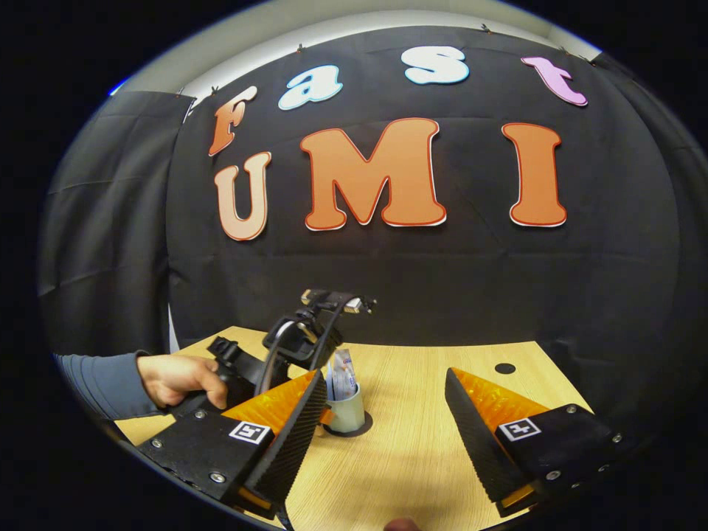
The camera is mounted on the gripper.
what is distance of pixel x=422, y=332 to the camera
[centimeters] Looks like 58.0 cm.
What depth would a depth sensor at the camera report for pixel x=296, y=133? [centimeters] It's 57.4 cm away.
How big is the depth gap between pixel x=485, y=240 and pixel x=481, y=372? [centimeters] It's 6.4 cm deeper.
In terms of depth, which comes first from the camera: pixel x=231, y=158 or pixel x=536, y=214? I'd say pixel x=536, y=214.
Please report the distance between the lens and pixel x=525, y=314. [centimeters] About 46.6 cm from the camera.
